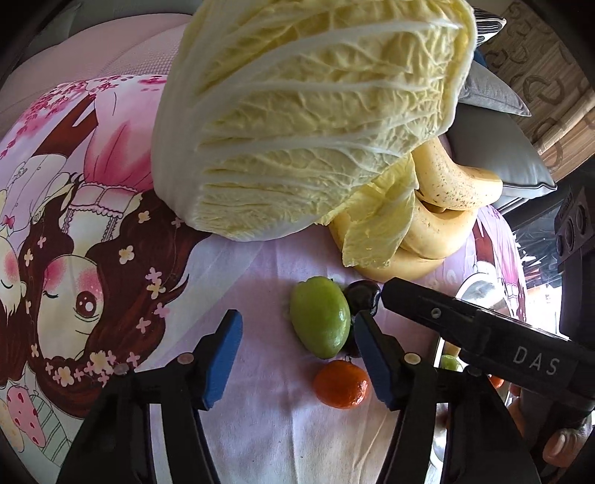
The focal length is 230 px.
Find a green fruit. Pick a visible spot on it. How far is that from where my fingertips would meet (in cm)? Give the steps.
Where the fingertips would meet: at (296, 315), depth ≈ 13.1 cm
Green fruit: at (319, 308), depth ≈ 13.2 cm
Ahead = object depth - fingertip depth = 13.2 - 13.1 = 0.1 cm
Right of the fingertips ≈ 1.4 cm
Down from the fingertips ≈ -0.4 cm
Total distance = sqrt(ahead^2 + right^2 + down^2) = sqrt(0.1^2 + 1.4^2 + (-0.4)^2) = 1.5 cm
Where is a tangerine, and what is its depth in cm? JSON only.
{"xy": [341, 384], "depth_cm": 12.3}
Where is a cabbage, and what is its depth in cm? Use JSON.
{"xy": [288, 105], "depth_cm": 4.4}
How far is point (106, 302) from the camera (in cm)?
11.3
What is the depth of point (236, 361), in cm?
13.2
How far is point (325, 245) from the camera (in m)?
0.179
